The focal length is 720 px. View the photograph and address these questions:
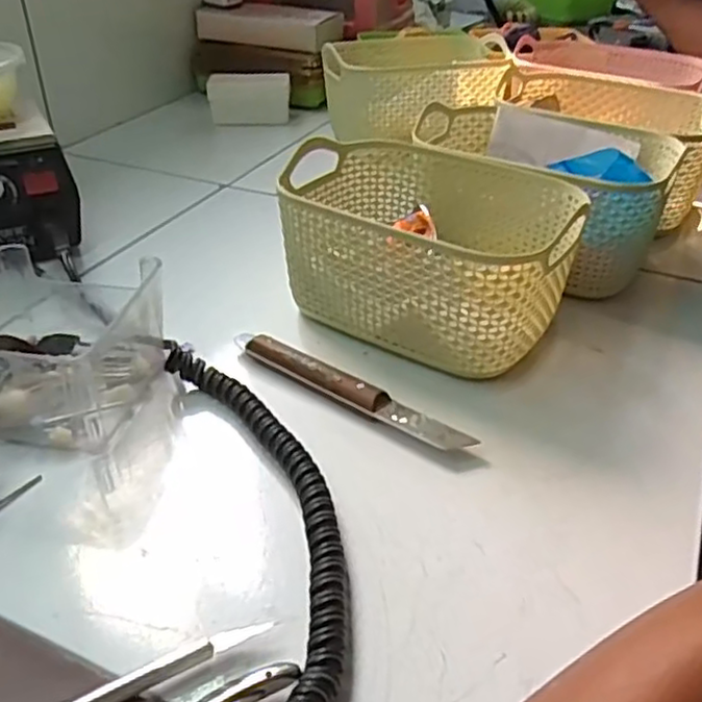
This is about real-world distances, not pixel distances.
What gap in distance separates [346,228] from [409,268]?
42 millimetres

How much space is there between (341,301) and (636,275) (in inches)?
8.45

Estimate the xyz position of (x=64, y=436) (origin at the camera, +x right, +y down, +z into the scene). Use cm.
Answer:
(-13.9, 4.2, 35.1)

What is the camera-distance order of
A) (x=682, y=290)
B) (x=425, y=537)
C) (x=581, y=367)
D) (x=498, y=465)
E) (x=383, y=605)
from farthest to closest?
(x=682, y=290) → (x=581, y=367) → (x=498, y=465) → (x=425, y=537) → (x=383, y=605)

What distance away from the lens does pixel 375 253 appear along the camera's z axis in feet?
1.246

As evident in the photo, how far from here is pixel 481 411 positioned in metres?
0.375

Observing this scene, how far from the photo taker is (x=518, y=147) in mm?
544

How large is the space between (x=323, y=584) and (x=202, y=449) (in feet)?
0.593

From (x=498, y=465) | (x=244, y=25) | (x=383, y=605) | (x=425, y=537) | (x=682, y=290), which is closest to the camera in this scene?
(x=383, y=605)

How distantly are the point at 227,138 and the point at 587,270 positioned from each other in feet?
1.557

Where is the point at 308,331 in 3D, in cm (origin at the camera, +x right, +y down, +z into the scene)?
(-2.6, -1.2, 43.9)

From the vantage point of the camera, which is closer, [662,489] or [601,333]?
[662,489]

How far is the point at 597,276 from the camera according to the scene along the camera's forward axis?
0.454m

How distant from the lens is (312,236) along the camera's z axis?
405mm

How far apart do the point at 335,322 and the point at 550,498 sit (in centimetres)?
16.2

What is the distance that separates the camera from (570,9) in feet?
3.852

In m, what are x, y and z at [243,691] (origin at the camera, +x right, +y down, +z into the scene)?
(-0.036, 0.114, 0.243)

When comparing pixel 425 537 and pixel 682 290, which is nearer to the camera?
pixel 425 537

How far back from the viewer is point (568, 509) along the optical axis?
328mm

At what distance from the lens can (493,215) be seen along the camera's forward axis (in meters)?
0.459

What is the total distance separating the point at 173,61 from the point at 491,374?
1.996 ft

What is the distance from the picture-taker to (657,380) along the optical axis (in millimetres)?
401

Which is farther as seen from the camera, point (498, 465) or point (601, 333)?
point (601, 333)
